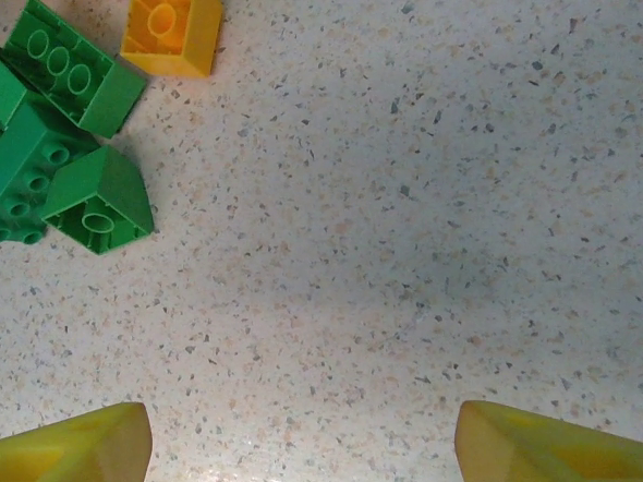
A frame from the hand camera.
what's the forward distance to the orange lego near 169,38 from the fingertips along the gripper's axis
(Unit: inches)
4.9
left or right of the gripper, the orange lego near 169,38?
left
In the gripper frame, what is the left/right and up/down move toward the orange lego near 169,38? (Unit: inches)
2.1 to the left, 3.1 up
